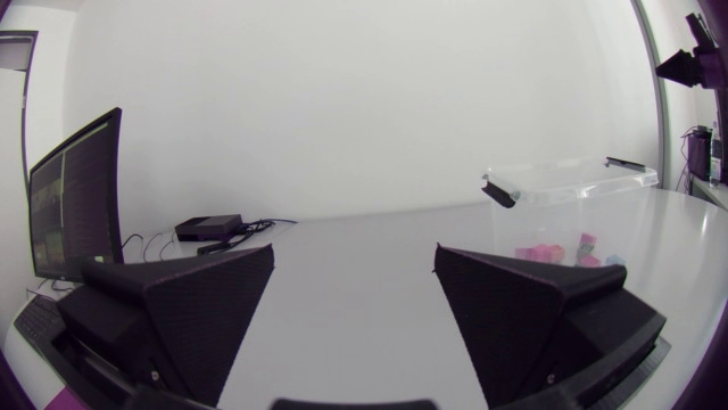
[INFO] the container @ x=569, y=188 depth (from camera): 20.4 cm
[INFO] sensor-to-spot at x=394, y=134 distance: 75.3 cm
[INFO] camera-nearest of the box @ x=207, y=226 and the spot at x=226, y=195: the box @ x=207, y=226
